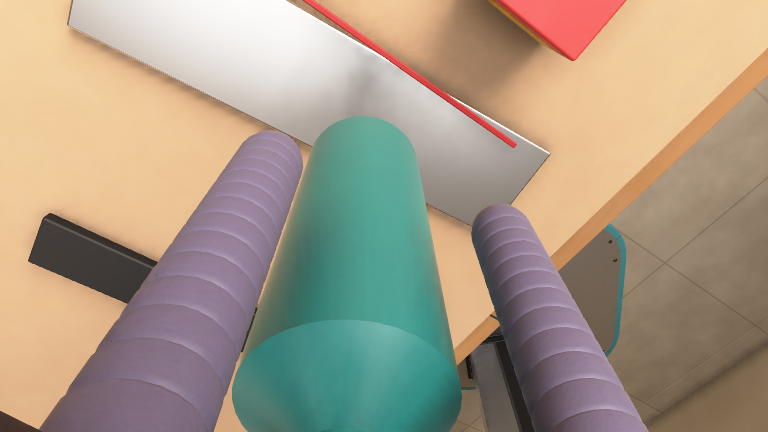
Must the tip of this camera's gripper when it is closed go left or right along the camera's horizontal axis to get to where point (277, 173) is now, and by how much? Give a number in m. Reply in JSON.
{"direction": "left", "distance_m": 0.019}

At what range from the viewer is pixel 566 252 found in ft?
1.26

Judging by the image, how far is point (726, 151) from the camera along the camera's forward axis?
1.15m

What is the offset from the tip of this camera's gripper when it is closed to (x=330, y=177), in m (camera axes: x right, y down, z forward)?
(-0.013, -0.020, 0.010)

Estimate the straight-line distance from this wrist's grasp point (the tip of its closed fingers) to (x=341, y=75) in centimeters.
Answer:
18.6

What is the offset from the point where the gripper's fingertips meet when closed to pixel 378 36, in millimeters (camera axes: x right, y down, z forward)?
(1, -123, 152)

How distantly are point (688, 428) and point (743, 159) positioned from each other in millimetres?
980

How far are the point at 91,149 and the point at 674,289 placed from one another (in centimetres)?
154.1

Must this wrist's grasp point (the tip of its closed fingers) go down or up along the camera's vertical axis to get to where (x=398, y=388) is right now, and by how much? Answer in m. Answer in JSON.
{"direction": "down", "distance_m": 0.028}

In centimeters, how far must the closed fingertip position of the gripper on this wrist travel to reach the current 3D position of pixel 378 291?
4.3

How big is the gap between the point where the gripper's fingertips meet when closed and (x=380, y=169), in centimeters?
2.8

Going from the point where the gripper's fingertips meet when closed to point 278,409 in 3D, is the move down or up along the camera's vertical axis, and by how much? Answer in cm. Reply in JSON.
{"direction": "down", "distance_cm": 3.3}

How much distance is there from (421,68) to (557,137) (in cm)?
11.2

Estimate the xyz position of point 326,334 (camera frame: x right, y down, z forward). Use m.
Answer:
(-0.011, 0.024, 0.090)

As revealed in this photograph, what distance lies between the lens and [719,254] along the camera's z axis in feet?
4.31

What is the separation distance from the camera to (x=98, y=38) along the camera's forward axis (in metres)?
0.28

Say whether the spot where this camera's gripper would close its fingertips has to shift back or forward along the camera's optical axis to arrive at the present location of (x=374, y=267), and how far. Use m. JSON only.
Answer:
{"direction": "back", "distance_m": 0.034}

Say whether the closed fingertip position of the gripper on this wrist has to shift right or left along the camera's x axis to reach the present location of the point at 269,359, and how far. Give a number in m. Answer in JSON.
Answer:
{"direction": "left", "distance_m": 0.019}

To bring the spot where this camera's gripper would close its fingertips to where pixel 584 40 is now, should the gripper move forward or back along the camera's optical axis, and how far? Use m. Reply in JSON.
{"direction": "forward", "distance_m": 0.101}

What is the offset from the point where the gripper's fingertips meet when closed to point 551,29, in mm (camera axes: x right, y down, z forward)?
(93, -105, 98)
